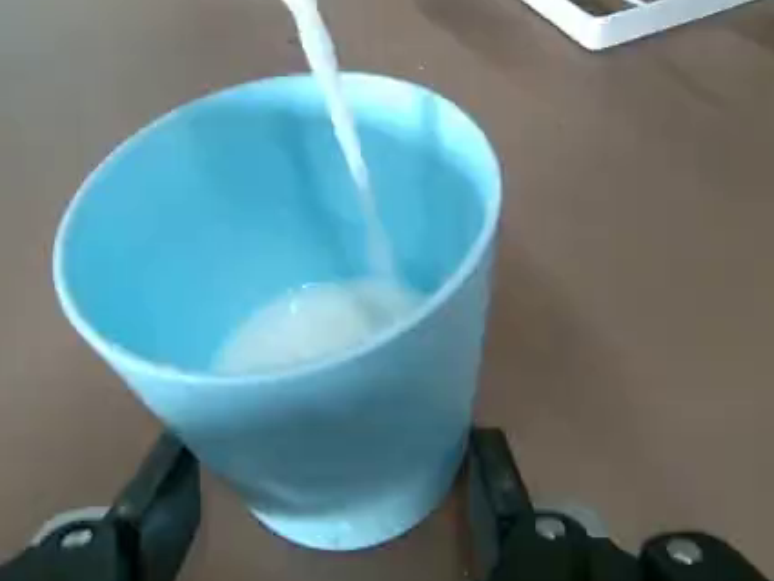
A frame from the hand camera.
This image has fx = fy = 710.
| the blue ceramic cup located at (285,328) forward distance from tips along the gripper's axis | 0.02 meters |
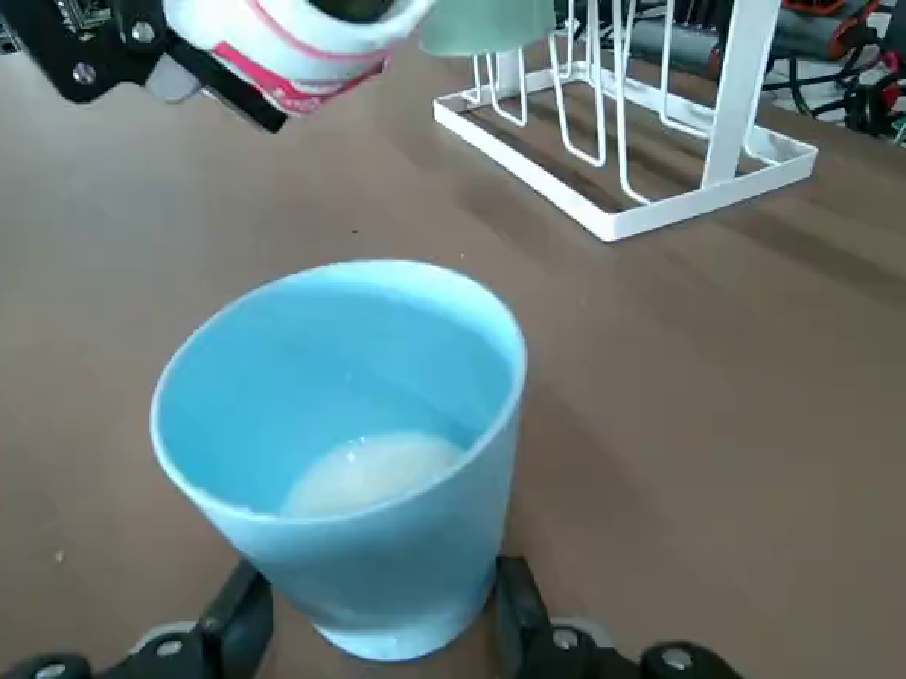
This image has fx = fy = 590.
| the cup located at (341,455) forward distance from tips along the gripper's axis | 0.02 meters |
